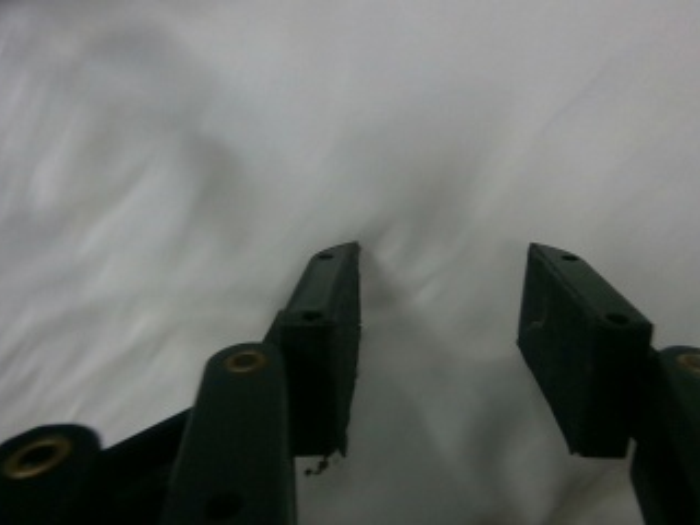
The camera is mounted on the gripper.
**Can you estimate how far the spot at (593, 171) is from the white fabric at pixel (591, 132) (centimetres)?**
1.6

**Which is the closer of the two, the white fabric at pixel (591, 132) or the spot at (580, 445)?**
spot at (580, 445)

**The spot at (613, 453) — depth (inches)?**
3.1

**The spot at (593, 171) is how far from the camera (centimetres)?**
14.5

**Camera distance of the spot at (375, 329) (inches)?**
5.3

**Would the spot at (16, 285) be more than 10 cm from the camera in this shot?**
Yes

